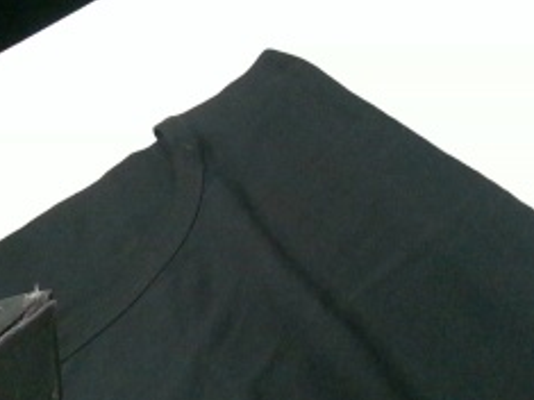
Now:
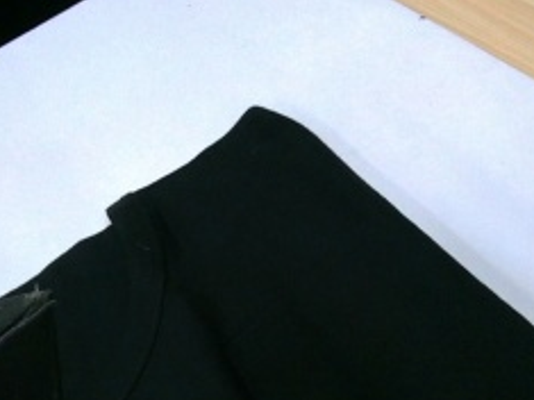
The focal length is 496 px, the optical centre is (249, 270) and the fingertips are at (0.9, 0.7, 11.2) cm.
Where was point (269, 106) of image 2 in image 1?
[281, 48]
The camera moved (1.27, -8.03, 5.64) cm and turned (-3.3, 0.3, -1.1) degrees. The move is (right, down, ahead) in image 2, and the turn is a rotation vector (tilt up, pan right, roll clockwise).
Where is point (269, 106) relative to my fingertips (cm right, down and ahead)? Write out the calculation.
In image 1: (281, 48)
Lens distortion: small
With the camera's turn undone = (281, 48) rotated by (3.3, -0.3, 1.1) degrees = (284, 14)
Parallax in y = 14 - 106 = -92 px
Pixels from centre = 14 - 270 = -256 px
Depth = (focal length · move down - pixels from centre · move ahead) / parallax = (496 · (-8.03) - (-256) · 5.64) / (-92) = (-3982.88 - (-1443.84)) / (-92) = -2539.04 / (-92) = 27.6 cm
Right of the camera = (x - centre x) · depth / focal length = (269 - 249) · 27.6 / 496 = 1.1 cm
Down from the camera = (y - centre y) · depth / focal length = (106 - 270) · 27.6 / 496 = -9.1 cm
Offset = (right, down, depth) - fingertips = (1.1, -9.1, 27.6) - (0.9, 0.7, 11.2) = (0.2, -9.8, 16.4) cm
Would closing now pinch that exact spot? no
